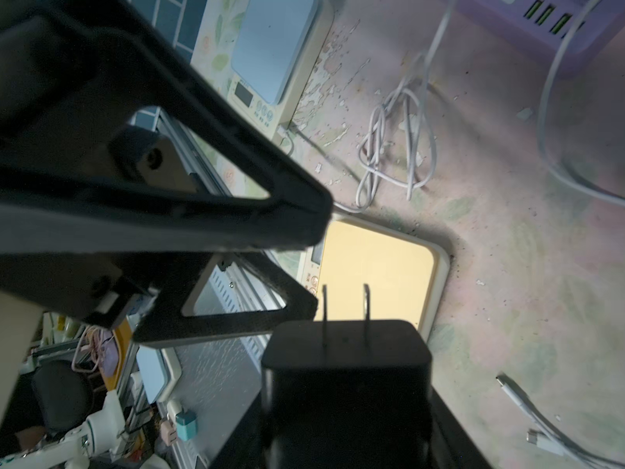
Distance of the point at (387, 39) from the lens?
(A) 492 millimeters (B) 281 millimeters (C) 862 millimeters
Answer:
B
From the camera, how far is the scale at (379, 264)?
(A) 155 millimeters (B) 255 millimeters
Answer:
B
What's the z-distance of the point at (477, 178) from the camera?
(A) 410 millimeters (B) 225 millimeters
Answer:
B
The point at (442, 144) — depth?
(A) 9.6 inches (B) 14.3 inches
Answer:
A
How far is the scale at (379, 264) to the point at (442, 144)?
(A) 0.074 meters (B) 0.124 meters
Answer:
B
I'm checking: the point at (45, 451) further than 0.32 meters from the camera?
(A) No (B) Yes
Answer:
B
